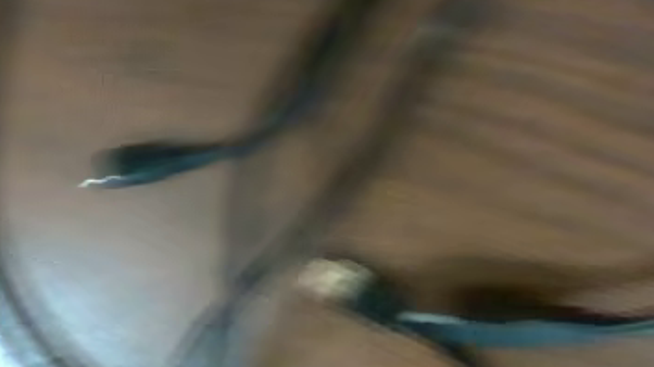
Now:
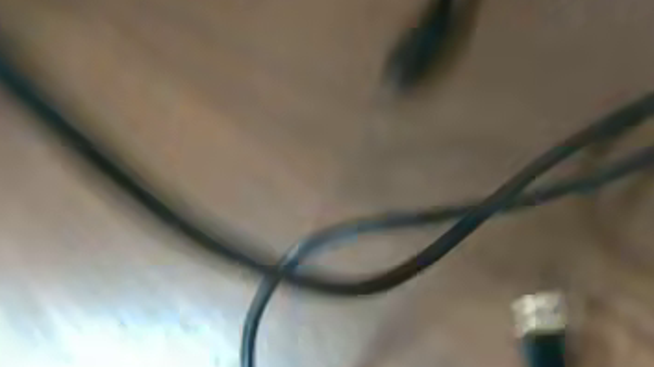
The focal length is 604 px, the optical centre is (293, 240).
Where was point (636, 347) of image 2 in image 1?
[454, 149]
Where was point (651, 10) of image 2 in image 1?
out of view
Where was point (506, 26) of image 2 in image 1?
out of view
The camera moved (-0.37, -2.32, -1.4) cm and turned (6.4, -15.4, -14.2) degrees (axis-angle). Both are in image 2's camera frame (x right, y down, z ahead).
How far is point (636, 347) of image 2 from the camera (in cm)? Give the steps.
Match in image 1: (454, 149)
Lens distortion: small
With the camera's turn undone = (454, 149) rotated by (-6.4, 15.4, 14.2) degrees = (654, 279)
Shift in y = 279 - 347 = -68 px
Pixels from centre = 279 - 240 = 39 px
Depth = (focal length * move down - pixels from centre * move ahead) / shift = (604 * (-2.32) - 39 * (-1.4)) / (-68) = (-1401.28 - (-54.6)) / (-68) = -1346.68 / (-68) = 19.8 cm
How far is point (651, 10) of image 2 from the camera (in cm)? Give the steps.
Match in image 1: out of view, so can't triangulate
Estimated depth ~ 21.9 cm
